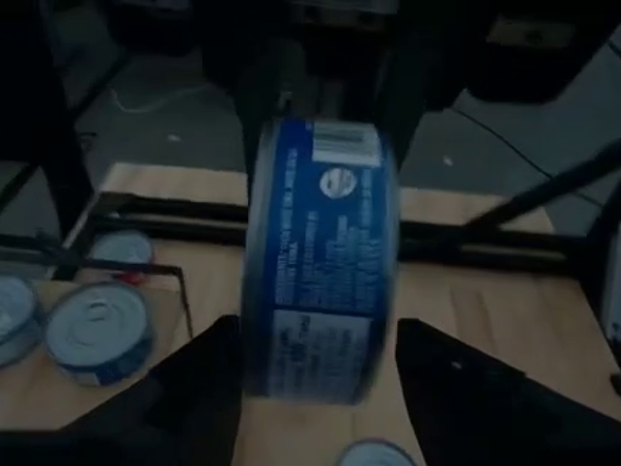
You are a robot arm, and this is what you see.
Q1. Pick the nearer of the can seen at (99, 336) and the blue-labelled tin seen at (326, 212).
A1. blue-labelled tin

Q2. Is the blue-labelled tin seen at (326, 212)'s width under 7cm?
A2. yes

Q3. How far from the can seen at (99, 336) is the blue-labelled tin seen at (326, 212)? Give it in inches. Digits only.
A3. 12.3

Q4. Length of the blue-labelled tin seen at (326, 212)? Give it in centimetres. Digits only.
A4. 6.9

